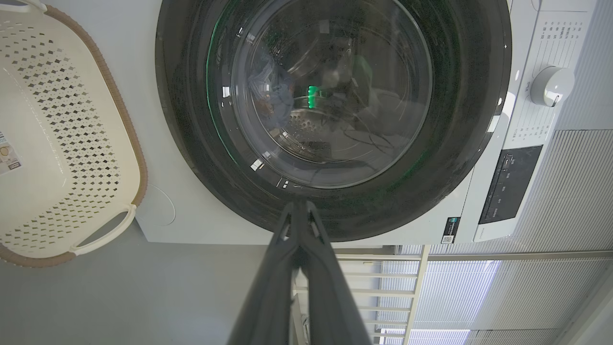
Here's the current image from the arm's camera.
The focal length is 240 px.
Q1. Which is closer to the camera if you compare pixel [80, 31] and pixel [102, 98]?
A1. Pixel [80, 31]

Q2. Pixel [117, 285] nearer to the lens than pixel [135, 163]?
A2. Nope

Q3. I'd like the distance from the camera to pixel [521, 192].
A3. 398 mm

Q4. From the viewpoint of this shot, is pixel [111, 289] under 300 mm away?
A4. Nope

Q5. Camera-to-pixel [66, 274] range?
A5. 371 mm

